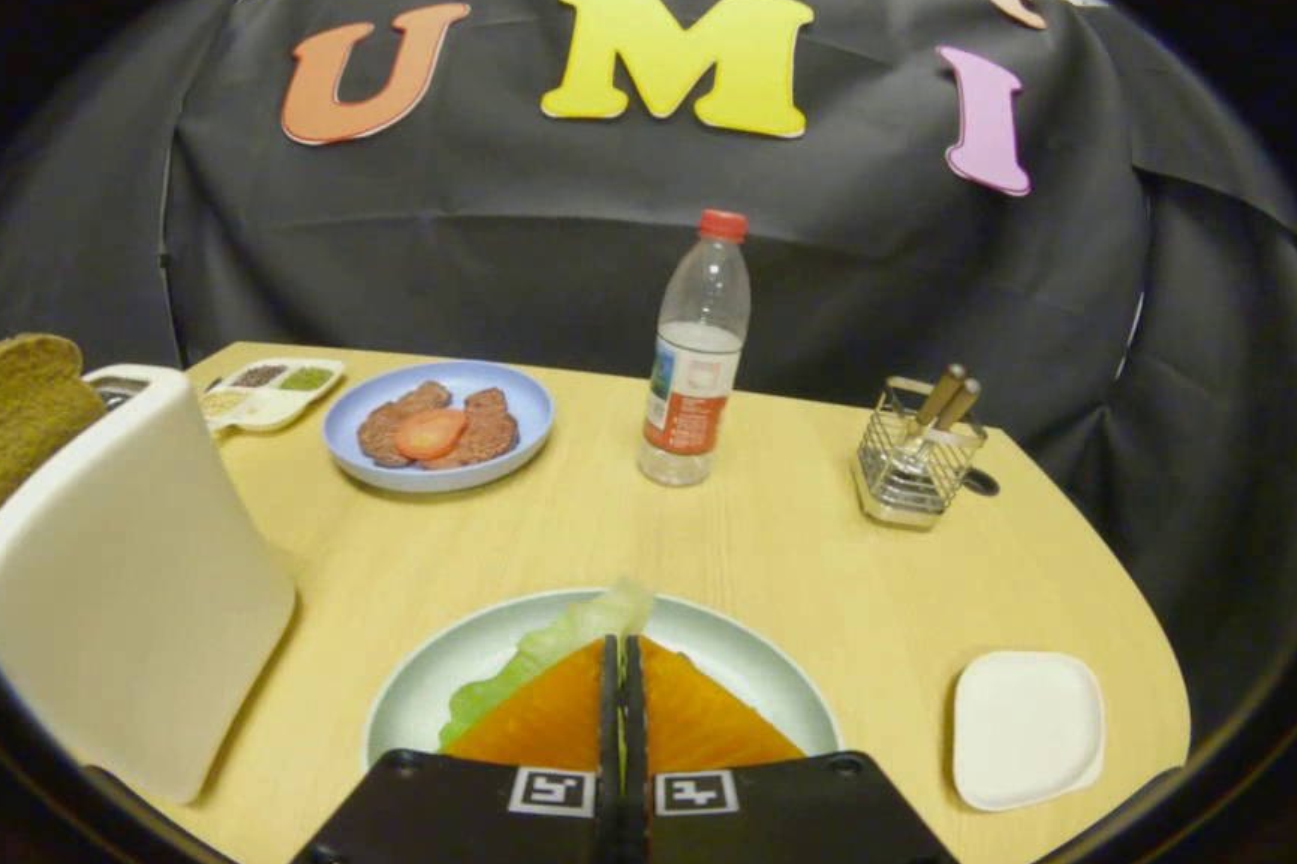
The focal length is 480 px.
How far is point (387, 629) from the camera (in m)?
0.211
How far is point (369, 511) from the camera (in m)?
0.298
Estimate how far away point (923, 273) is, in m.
0.593
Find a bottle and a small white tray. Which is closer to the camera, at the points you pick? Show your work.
Bottle: at (706, 301), depth ≈ 31.0 cm
Small white tray: at (265, 406), depth ≈ 38.5 cm
Compare the depths: 31.0 < 38.5
Answer: bottle
